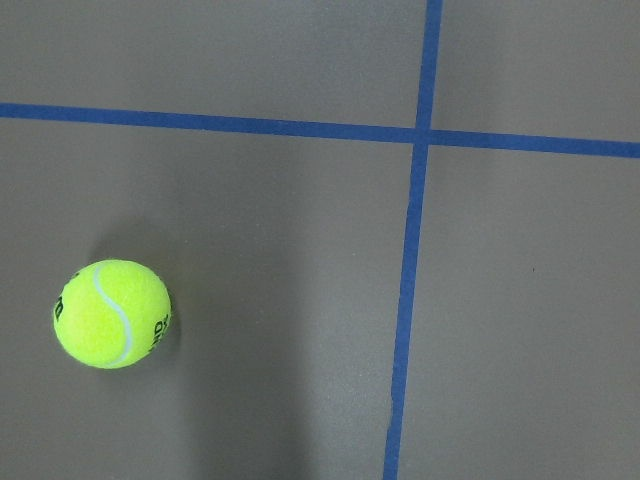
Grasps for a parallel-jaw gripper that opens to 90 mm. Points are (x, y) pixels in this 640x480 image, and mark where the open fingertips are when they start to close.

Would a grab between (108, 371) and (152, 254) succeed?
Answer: Yes

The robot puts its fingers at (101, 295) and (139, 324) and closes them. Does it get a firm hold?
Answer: No

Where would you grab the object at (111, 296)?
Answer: [[87, 248], [154, 369]]

